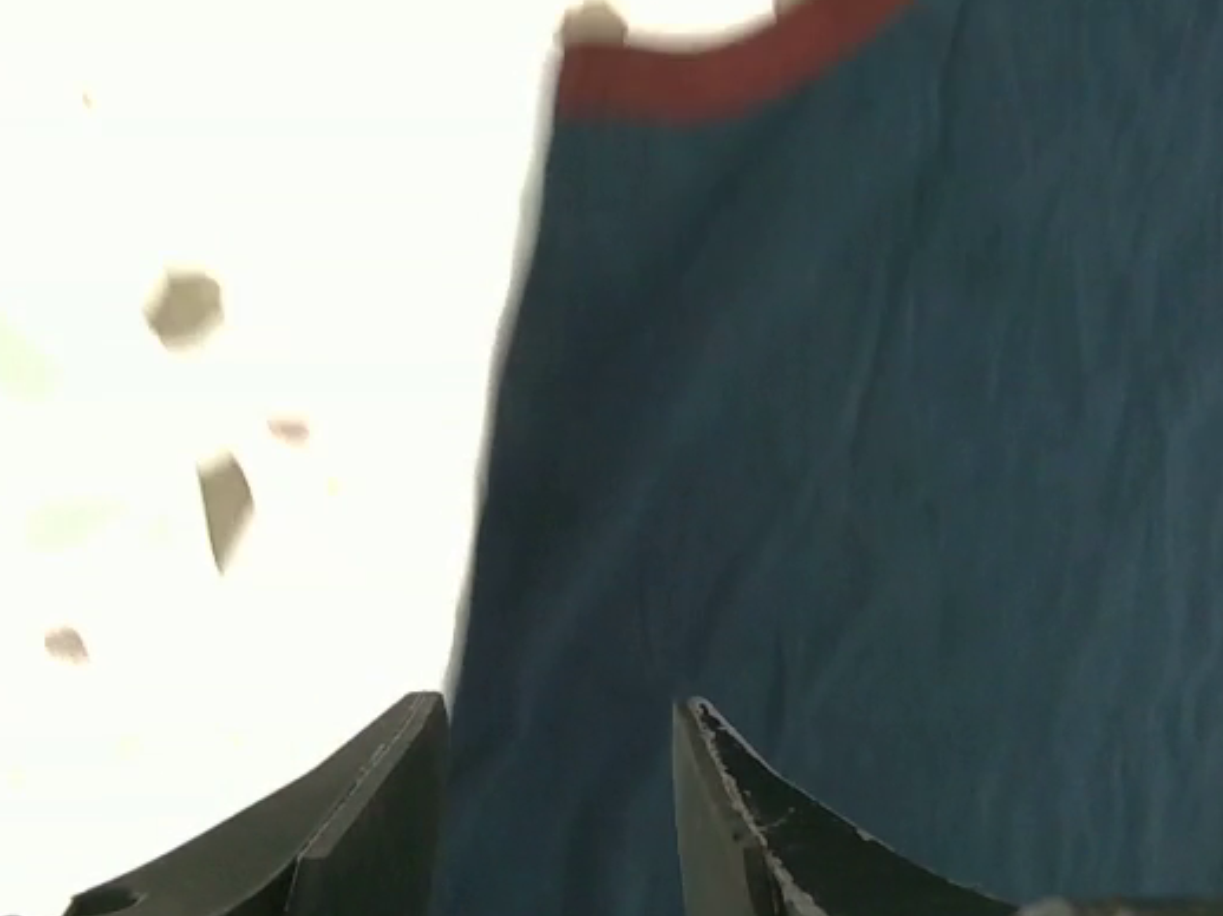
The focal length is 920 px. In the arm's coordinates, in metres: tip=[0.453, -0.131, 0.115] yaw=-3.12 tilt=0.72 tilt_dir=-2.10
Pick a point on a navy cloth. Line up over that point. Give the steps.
Navy cloth: pixel (919, 428)
Going straight down, the gripper lands at: (411, 570)
Error right in the picture ~ 0.166 m
Error up in the picture ~ 0.029 m
Picture right, in the arm's axes = (cos(yaw), sin(yaw)) = (cos(-3.12), sin(-3.12)) = (-1.000, -0.022)
Picture up, in the arm's axes = (-sin(yaw), cos(yaw)) = (0.022, -1.000)
Move = error right * picture right + error up * picture up = 0.166 * (-1.000, -0.022) + 0.029 * (0.022, -1.000) = (-0.165, -0.033) m
Goal = tip + move = (0.453, -0.131) + (-0.165, -0.033) = (0.288, -0.164) m
Distance to move = sqrt((-0.165)**2 + (-0.033)**2) = 0.168 m
Lined up already (within 0.02 m)? 0.168 >= 0.02, so no
